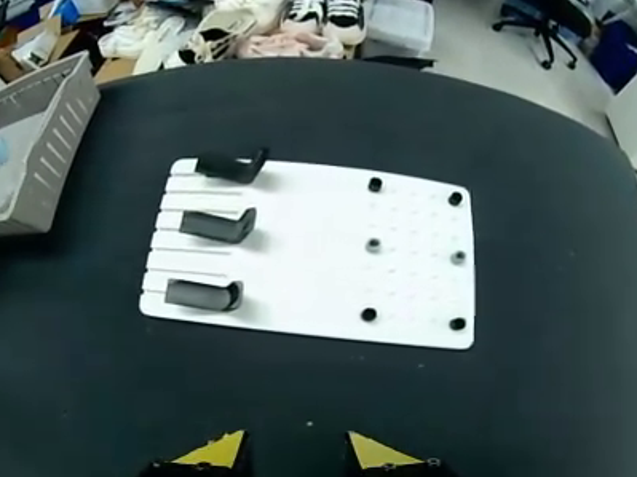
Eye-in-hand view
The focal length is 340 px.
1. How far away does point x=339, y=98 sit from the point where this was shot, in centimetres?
36.6 centimetres
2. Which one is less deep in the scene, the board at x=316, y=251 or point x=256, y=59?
the board at x=316, y=251
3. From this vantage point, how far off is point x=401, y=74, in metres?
0.390 metres
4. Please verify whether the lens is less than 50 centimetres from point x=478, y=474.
yes
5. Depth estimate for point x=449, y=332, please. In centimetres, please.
26.8 centimetres
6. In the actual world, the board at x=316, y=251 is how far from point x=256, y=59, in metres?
0.280 metres
